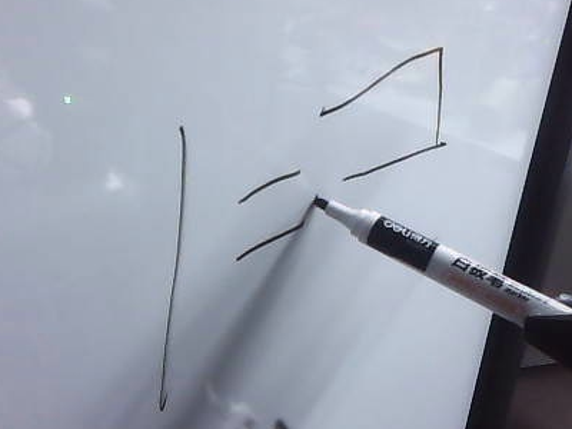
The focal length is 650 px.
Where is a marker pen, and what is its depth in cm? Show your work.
Pixel: (506, 298)
Opposite edges: (314, 203), (539, 313)
Apparent size = √((539 - 314)² + (313 - 203)²) = 250 px
Actual size ≈ 10.6 cm
Distance from the camera = focal length · actual size / apparent size = 650 · 10.6 / 250 = 27.6 cm
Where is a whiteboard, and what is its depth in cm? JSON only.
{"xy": [87, 5], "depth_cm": 19.1}
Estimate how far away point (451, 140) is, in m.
0.357
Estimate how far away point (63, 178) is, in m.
0.206
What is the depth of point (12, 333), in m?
0.216
